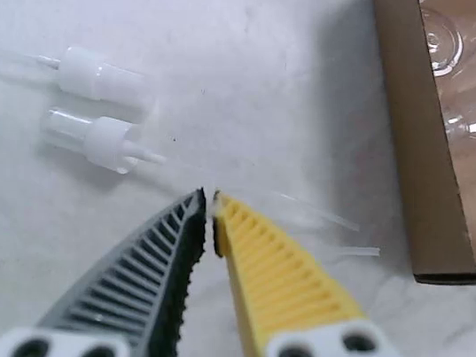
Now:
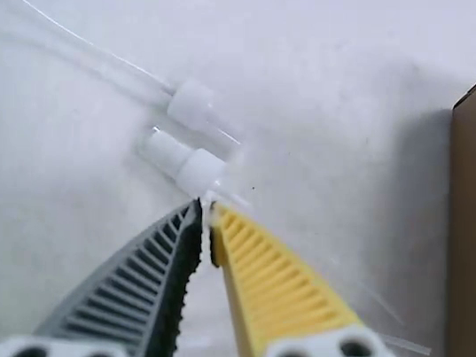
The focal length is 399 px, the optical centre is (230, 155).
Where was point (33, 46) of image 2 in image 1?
out of view
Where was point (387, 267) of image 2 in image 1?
[333, 176]
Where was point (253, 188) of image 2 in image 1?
[174, 140]
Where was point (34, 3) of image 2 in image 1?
out of view
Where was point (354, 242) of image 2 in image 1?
[292, 162]
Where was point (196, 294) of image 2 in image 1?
hidden
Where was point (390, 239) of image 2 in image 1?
[330, 147]
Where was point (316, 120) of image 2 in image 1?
[226, 48]
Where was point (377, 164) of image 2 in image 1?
[300, 74]
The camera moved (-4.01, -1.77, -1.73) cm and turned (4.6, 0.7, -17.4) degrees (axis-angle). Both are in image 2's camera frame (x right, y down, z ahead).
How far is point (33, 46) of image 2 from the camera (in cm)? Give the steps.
Same point in image 1: out of view, so can't triangulate
Depth ~ 24.3 cm
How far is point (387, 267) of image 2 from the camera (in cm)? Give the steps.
Same point in image 1: (333, 176)
Lens distortion: small
With the camera's turn undone = (333, 176) rotated by (-4.6, -0.7, 17.4) degrees = (313, 237)
Shift in x = 313 - 387 = -74 px
Pixels from centre = 313 - 230 = 83 px
Depth = (focal length * move right - pixels from centre * move ahead) / shift = (399 * (-4.01) - 83 * (-1.73)) / (-74) = (-1599.99 - (-143.59)) / (-74) = -1456.4 / (-74) = 19.7 cm
